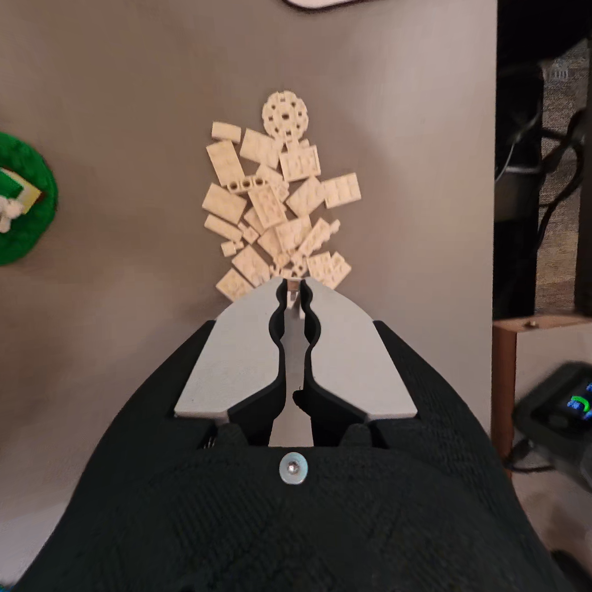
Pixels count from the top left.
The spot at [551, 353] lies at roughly 7.8 in from the camera.
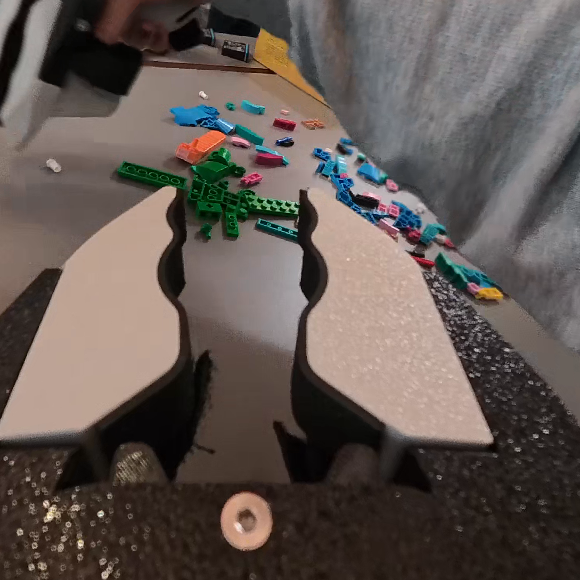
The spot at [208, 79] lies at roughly 18.9 in from the camera.
